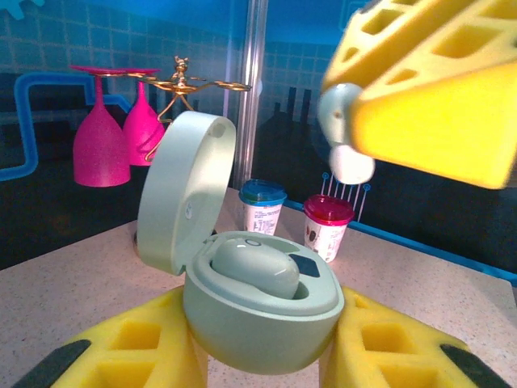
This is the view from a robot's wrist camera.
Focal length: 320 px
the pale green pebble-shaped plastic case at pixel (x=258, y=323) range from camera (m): 0.06
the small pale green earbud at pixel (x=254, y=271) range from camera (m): 0.07
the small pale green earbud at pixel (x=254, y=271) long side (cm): 2
